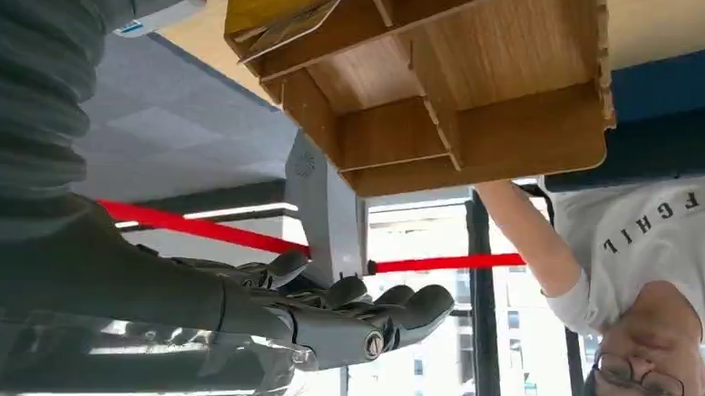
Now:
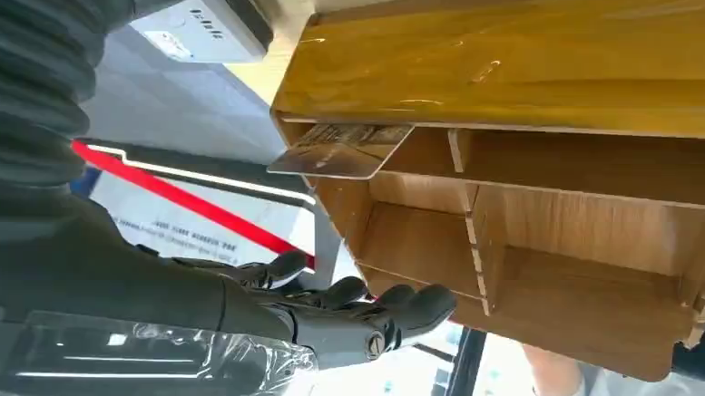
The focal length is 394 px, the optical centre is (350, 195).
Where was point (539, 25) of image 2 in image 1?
out of view
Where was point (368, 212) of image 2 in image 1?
[335, 127]
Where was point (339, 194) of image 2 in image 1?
[305, 109]
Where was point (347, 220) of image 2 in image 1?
[319, 133]
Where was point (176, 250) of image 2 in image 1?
hidden
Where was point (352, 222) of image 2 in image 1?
[324, 135]
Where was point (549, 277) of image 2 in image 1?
[498, 122]
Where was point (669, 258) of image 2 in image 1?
[579, 64]
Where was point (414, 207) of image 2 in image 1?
[373, 108]
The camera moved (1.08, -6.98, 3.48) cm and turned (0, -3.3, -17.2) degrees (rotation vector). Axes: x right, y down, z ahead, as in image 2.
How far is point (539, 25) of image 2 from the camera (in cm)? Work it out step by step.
In image 1: out of view, so can't triangulate
Depth ≈ 14.8 cm
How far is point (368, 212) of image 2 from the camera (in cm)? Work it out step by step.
In image 1: (335, 127)
Lens distortion: small
Corrected for the turn = (335, 127) rotated by (0, 3.3, 17.2) degrees = (378, 129)
Shift in y = 129 − 212 = -83 px
Pixels from centre = 129 − 195 = -66 px
Depth = (focal length × move down − pixels from centre × move ahead) ÷ shift = (394 × (-6.98) − (-66) × 3.48) ÷ (-83) = (-2750.12 − (-229.68)) ÷ (-83) = -2520.44 ÷ (-83) = 30.4 cm
